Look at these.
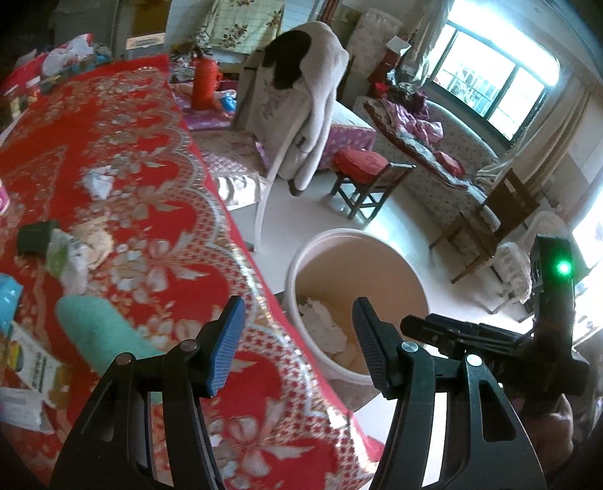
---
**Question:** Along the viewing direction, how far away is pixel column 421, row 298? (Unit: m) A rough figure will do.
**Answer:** 0.37 meters

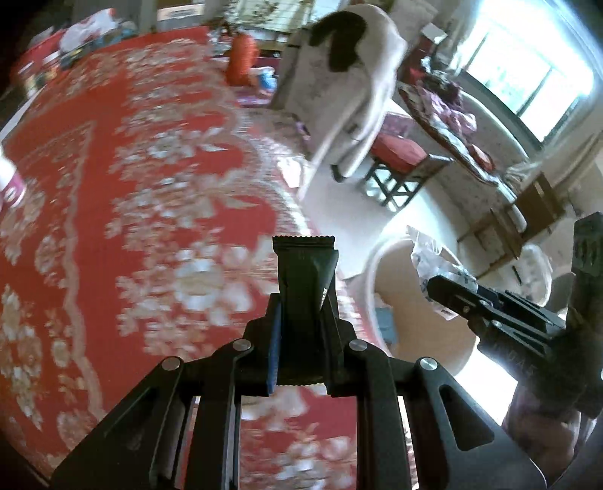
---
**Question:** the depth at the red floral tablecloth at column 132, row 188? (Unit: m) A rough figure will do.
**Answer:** 0.21 meters

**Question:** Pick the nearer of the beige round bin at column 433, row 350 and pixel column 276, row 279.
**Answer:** pixel column 276, row 279

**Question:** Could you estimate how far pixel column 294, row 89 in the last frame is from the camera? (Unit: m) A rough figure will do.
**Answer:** 0.80 meters

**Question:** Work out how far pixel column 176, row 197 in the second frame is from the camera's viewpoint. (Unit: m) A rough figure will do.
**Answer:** 0.22 meters

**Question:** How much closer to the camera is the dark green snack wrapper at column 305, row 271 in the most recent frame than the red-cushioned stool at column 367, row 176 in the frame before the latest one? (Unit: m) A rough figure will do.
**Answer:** 1.15 meters

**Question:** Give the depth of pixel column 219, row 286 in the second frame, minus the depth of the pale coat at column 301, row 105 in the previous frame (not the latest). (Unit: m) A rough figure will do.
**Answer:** -0.38 meters

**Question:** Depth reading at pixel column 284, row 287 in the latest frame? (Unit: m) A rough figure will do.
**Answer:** 0.11 meters

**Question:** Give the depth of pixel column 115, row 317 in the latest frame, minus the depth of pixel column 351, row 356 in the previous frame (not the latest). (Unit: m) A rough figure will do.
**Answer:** -0.33 meters

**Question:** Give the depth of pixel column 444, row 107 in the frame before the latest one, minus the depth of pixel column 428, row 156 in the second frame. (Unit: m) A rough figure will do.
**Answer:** 1.18 meters

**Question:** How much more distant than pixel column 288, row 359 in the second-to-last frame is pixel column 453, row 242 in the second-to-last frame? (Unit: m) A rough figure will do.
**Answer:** 1.59 meters

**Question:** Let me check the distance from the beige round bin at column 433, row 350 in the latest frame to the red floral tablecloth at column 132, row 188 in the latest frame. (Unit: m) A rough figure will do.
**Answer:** 0.57 meters

